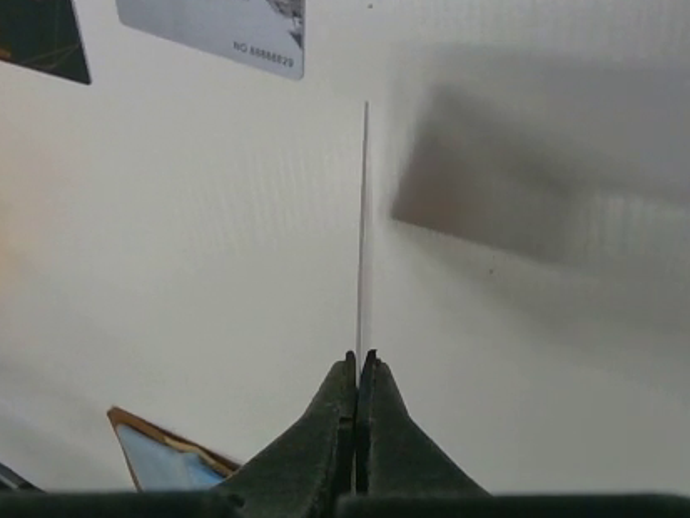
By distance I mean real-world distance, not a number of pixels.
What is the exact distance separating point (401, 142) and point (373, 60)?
0.03 metres

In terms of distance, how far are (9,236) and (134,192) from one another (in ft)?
0.47

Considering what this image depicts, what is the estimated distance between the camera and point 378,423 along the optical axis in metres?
0.10

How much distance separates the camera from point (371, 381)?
0.12 metres

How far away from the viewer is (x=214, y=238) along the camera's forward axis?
0.28 m

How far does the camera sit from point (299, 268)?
0.833 feet

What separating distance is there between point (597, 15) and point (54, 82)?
0.23m

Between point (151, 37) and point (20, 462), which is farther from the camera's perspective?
point (20, 462)

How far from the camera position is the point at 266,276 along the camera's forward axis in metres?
0.27

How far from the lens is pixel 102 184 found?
0.31 m

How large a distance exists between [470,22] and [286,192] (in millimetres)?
96

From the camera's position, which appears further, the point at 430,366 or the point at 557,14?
the point at 430,366

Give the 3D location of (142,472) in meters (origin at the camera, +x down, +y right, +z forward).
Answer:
(0.139, -0.131, 0.429)

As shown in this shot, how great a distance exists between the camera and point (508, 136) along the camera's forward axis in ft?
0.58

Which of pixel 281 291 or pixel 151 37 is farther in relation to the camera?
pixel 281 291

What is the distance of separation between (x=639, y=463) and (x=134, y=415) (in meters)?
0.31

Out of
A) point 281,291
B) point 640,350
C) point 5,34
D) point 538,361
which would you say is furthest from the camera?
point 5,34

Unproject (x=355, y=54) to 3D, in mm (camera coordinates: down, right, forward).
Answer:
(-60, 3, 195)

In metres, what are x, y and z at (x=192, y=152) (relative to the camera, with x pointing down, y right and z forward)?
(-0.041, -0.058, 0.260)

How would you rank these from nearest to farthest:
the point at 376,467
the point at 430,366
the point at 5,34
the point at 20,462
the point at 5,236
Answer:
1. the point at 376,467
2. the point at 430,366
3. the point at 5,34
4. the point at 5,236
5. the point at 20,462

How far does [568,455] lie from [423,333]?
65 millimetres

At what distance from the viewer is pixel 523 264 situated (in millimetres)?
193

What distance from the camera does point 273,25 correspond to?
0.21 metres
